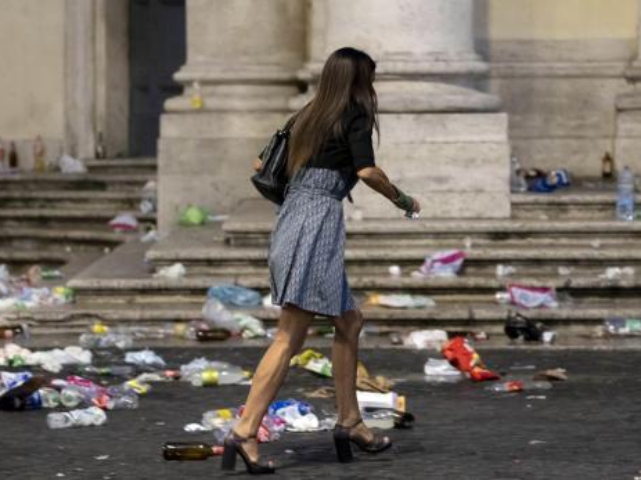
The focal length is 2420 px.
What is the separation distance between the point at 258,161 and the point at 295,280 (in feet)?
2.17

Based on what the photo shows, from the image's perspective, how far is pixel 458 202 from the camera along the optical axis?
17.4 meters

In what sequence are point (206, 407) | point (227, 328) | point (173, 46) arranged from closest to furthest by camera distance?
point (206, 407)
point (227, 328)
point (173, 46)

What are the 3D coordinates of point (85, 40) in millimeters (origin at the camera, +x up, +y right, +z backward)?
(1949, -2300, -23654)

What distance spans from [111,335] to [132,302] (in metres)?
0.94

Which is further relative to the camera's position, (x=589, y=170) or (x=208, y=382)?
(x=589, y=170)

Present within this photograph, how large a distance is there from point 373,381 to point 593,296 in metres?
3.58

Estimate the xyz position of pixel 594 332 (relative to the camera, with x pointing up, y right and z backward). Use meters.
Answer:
(-0.59, 1.73, -15.29)

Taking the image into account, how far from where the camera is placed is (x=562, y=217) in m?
17.8

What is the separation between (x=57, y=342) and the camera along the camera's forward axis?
1519 cm

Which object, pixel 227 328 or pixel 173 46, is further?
pixel 173 46

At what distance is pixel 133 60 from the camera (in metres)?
24.1

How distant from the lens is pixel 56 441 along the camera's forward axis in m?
11.4

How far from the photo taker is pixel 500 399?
1277 centimetres

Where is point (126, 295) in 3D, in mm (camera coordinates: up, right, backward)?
(-370, -1295, -16171)

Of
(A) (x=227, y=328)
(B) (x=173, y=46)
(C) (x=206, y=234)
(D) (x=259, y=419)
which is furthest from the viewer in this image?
(B) (x=173, y=46)

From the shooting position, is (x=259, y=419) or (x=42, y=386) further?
(x=42, y=386)

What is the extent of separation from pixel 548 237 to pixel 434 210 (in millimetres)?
923

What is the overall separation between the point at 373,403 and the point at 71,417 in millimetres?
1498

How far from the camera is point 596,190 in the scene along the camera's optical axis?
18.7 metres

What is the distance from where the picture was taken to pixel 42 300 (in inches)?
643

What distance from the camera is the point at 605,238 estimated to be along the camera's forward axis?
667 inches

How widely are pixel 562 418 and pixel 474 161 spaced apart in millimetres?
5555
